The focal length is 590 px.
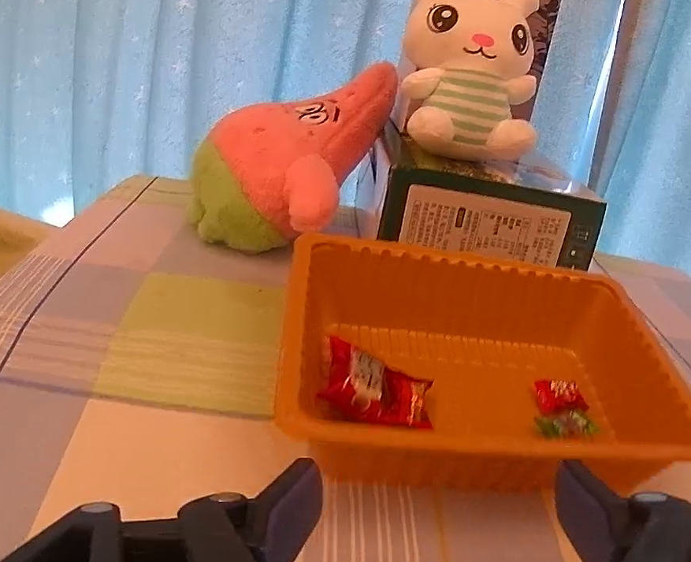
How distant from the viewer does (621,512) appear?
0.09 meters

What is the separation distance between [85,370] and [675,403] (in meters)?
0.40

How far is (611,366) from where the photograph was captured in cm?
42.4

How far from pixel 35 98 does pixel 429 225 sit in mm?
922

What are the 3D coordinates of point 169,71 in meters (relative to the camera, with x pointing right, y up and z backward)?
(-0.290, 0.335, -0.879)

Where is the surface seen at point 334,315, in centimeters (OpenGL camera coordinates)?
(-0.9, -2.7, -46.0)

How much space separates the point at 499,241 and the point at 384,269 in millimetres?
123

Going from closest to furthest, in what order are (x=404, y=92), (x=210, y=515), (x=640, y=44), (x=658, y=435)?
(x=210, y=515) → (x=658, y=435) → (x=404, y=92) → (x=640, y=44)

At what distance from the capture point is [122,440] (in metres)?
0.33

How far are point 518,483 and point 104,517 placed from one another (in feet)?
0.95

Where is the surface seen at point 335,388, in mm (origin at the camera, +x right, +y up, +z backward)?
(-7, -65, -358)

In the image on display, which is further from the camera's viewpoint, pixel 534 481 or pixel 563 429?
pixel 563 429

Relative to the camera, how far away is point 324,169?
54.2cm

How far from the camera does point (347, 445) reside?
0.964 ft

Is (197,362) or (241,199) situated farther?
(241,199)

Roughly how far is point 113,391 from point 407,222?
0.900ft

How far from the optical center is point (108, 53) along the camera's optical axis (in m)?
0.92

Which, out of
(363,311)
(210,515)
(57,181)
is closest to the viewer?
(210,515)

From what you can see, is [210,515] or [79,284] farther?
[79,284]

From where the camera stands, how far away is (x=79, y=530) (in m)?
0.08

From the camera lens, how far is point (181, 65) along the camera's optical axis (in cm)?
86.5

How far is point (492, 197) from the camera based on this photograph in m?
0.49

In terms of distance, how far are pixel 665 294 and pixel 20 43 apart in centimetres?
120.6
